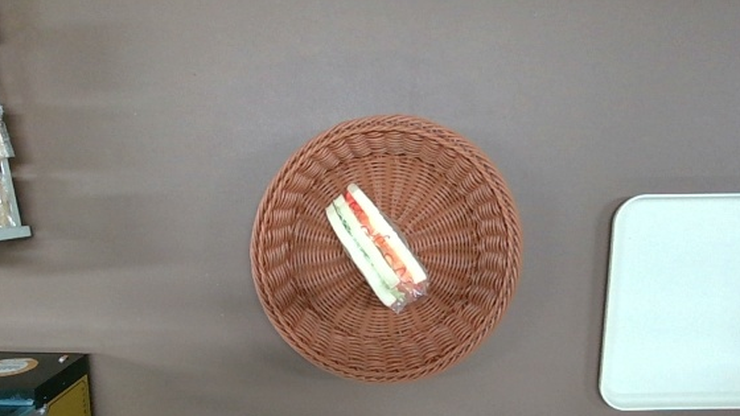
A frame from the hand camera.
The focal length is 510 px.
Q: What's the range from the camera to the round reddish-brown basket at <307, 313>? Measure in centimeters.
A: 60.5 centimeters.
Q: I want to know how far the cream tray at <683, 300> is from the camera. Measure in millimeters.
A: 616 millimeters.
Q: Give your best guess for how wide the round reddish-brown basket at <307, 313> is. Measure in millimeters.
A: 294 millimeters.
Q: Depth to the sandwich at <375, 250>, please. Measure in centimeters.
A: 51.3 centimeters.
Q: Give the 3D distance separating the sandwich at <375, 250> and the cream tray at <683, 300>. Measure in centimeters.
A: 39.8 centimeters.
